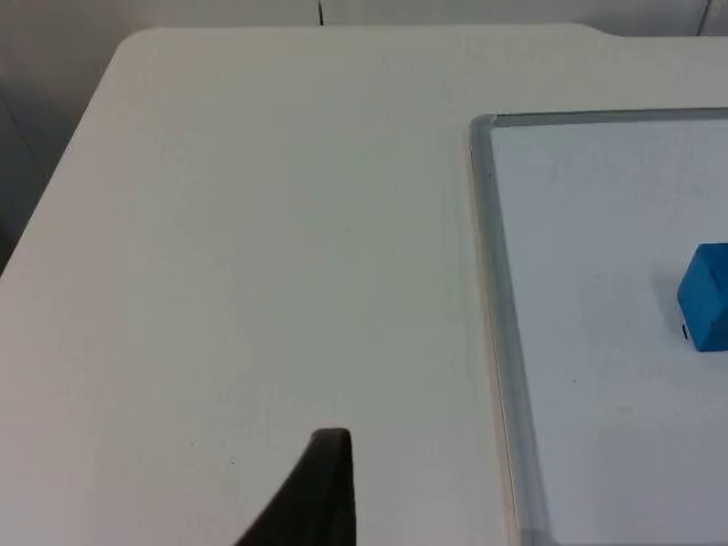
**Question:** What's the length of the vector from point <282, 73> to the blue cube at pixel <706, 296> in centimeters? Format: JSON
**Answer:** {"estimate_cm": 43.8}

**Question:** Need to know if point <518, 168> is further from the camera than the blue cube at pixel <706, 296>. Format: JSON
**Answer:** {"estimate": true}

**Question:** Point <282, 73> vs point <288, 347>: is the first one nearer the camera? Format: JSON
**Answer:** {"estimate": false}

